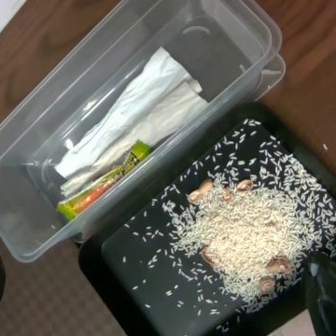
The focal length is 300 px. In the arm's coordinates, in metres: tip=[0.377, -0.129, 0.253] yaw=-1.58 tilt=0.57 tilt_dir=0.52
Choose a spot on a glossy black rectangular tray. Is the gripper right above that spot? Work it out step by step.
Glossy black rectangular tray: at (133, 299)
Where the gripper would land: (221, 211)
Gap right in the picture ≈ -0.104 m
Gap up in the picture ≈ -0.110 m
Picture right, in the arm's axes = (cos(yaw), sin(yaw)) = (cos(-1.58), sin(-1.58)) = (-0.009, -1.000)
Picture up, in the arm's axes = (-sin(yaw), cos(yaw)) = (1.000, -0.009)
Move = gap right · picture right + gap up · picture up = -0.104 · (-0.009, -1.000) + (-0.110) · (1.000, -0.009) = (-0.109, 0.105) m
New position = tip + move = (0.377, -0.129) + (-0.109, 0.105) = (0.268, -0.024) m
Length of the move = √((-0.109)² + 0.105²) = 0.151 m
Lined up (within 0.02 m)? 0.151 ≥ 0.02, so no
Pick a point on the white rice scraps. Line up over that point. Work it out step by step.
White rice scraps: at (245, 229)
Where the gripper would land: (221, 211)
Gap right in the picture ≈ 0.026 m
Gap up in the picture ≈ -0.019 m
Picture right, in the arm's axes = (cos(yaw), sin(yaw)) = (cos(-1.58), sin(-1.58)) = (-0.009, -1.000)
Picture up, in the arm's axes = (-sin(yaw), cos(yaw)) = (1.000, -0.009)
Move = gap right · picture right + gap up · picture up = 0.026 · (-0.009, -1.000) + (-0.019) · (1.000, -0.009) = (-0.019, -0.026) m
New position = tip + move = (0.377, -0.129) + (-0.019, -0.026) = (0.358, -0.155) m
Length of the move = √((-0.019)² + (-0.026)²) = 0.032 m
Already lined up (within 0.02 m)? 0.032 ≥ 0.02, so no
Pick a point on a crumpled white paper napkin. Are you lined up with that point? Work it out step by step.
Crumpled white paper napkin: at (133, 103)
Where the gripper would land: (221, 211)
Gap right in the picture ≈ -0.099 m
Gap up in the picture ≈ 0.125 m
Picture right, in the arm's axes = (cos(yaw), sin(yaw)) = (cos(-1.58), sin(-1.58)) = (-0.009, -1.000)
Picture up, in the arm's axes = (-sin(yaw), cos(yaw)) = (1.000, -0.009)
Move = gap right · picture right + gap up · picture up = -0.099 · (-0.009, -1.000) + 0.125 · (1.000, -0.009) = (0.126, 0.098) m
New position = tip + move = (0.377, -0.129) + (0.126, 0.098) = (0.503, -0.031) m
Length of the move = √(0.126² + 0.098²) = 0.160 m
Lined up (within 0.02 m)? 0.160 ≥ 0.02, so no
